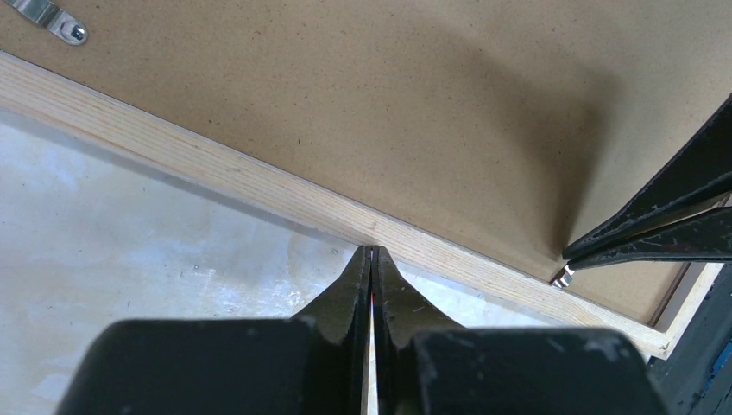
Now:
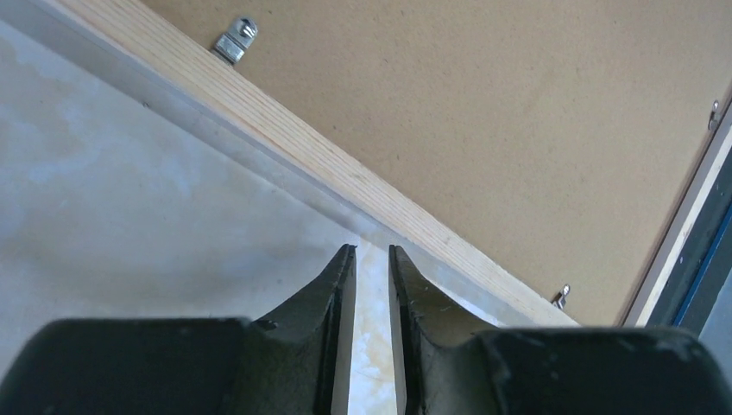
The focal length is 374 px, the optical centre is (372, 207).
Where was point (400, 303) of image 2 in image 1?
on the gripper
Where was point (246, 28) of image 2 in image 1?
[74, 30]
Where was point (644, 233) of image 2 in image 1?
hidden
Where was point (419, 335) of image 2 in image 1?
on the gripper
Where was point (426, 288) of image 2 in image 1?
on the gripper
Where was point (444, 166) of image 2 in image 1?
[363, 143]
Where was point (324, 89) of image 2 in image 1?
[187, 81]
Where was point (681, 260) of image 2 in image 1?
out of view
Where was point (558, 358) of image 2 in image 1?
on the gripper
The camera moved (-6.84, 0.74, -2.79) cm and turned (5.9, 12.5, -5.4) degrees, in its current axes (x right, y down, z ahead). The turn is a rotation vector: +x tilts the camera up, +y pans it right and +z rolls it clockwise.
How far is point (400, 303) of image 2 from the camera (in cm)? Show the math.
Match in image 1: it moves with the camera, so can't triangulate
Depth ≈ 9.1 cm
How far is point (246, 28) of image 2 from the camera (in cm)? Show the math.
Match in image 1: (74, 30)
Lens distortion: small
Without the rotation = (74, 30) rotated by (-5.9, -12.5, 5.4) degrees = (-46, 6)
Shift in x = -46 − 246 = -292 px
Pixels from centre = -46 − 372 = -418 px
Depth = (focal length × move right − pixels from centre × move ahead) ÷ shift = (374 × (-6.84) − (-418) × (-2.79)) ÷ (-292) = (-2558.16 − 1166.22) ÷ (-292) = -3724.38 ÷ (-292) = 12.8 cm
